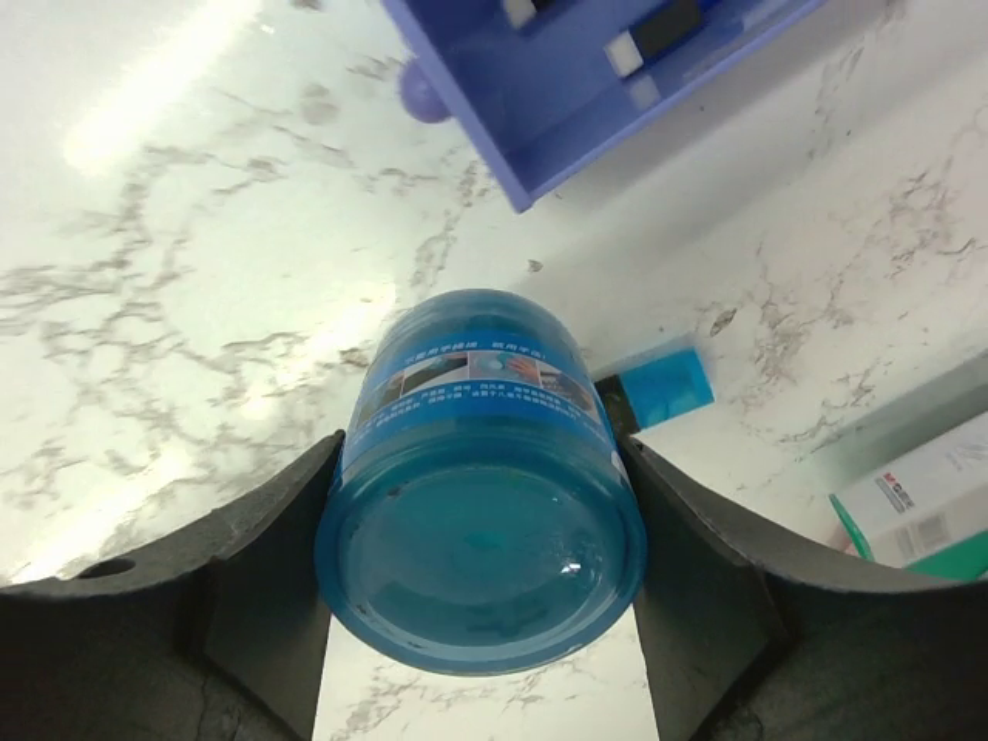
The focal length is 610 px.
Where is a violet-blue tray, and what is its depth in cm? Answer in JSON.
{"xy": [602, 64], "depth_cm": 20.3}
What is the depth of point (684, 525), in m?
0.10
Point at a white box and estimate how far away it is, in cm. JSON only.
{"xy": [927, 493], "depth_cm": 23.2}
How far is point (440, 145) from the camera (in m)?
0.22
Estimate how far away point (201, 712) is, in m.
0.07
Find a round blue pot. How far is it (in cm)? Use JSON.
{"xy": [483, 493], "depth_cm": 10.3}
